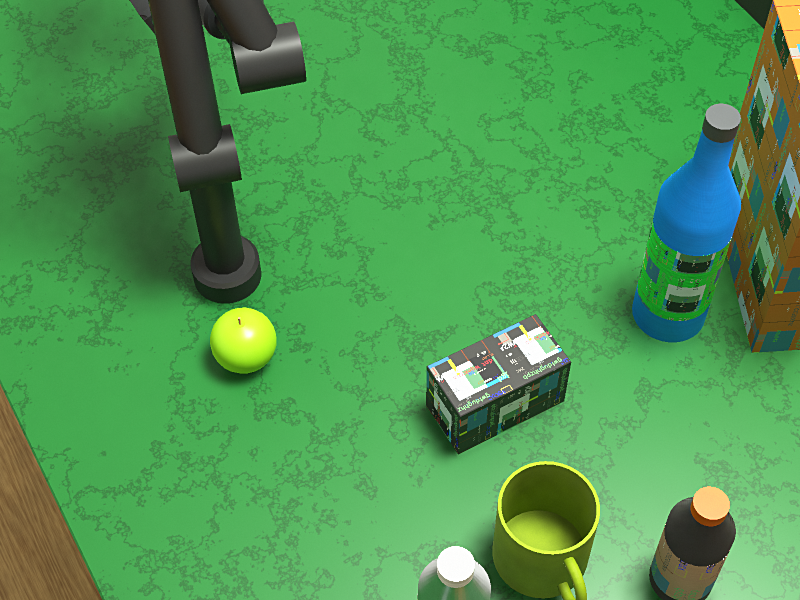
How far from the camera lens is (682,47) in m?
1.64

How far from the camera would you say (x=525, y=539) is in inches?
50.07

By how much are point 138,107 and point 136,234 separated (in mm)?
186

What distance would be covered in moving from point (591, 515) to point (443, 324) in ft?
0.94

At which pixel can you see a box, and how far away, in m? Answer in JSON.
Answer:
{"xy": [497, 383], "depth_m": 1.284}

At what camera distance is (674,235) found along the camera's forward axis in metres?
1.26

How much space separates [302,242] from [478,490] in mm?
348

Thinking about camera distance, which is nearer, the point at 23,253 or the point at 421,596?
the point at 421,596

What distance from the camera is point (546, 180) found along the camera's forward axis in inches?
59.86

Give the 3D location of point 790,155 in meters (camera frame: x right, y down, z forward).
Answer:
(0.352, -0.130, 1.230)

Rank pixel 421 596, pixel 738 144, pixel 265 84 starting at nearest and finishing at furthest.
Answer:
pixel 421 596, pixel 265 84, pixel 738 144

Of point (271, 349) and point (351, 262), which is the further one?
point (351, 262)

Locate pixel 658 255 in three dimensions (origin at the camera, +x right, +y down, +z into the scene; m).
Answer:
(0.247, -0.043, 1.303)

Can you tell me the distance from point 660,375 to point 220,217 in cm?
46.8

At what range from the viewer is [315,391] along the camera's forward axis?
1.37 metres

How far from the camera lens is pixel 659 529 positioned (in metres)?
1.28

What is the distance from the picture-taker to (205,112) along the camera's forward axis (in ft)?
4.06

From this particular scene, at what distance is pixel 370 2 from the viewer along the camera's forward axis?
168.2 cm
